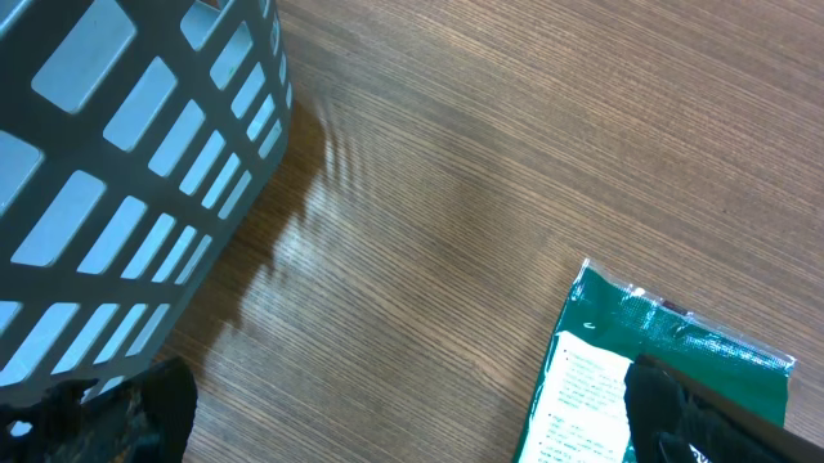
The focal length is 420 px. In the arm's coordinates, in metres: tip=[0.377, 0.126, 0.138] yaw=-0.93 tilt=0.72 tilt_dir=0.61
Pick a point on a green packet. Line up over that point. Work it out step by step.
Green packet: pixel (619, 323)
Where the gripper would land: (403, 358)
Error right in the image ≈ 0.128 m
Error up in the image ≈ 0.021 m
Image right, in the arm's axes = (cos(yaw), sin(yaw)) = (cos(-0.93), sin(-0.93)) = (0.598, -0.802)
Image up, in the arm's axes = (-sin(yaw), cos(yaw)) = (0.802, 0.598)
Move = error right × image right + error up × image up = 0.128 × (0.598, -0.802) + 0.021 × (0.802, 0.598) = (0.093, -0.090) m
New position = tip + move = (0.377, 0.126) + (0.093, -0.090) = (0.470, 0.036) m
Distance to move = √(0.093² + (-0.090)²) = 0.129 m
Lined up to begin with (within 0.02 m)? 0.129 ≥ 0.02, so no
